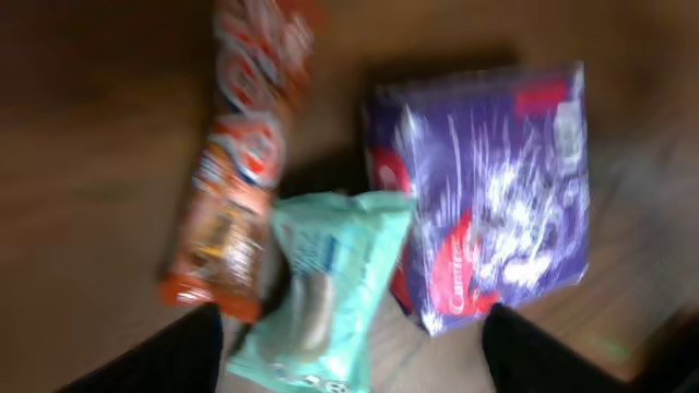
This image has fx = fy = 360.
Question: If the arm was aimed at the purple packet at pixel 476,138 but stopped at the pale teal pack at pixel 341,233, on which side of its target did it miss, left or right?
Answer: Left.

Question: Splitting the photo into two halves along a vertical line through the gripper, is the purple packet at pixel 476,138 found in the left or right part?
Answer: Right.

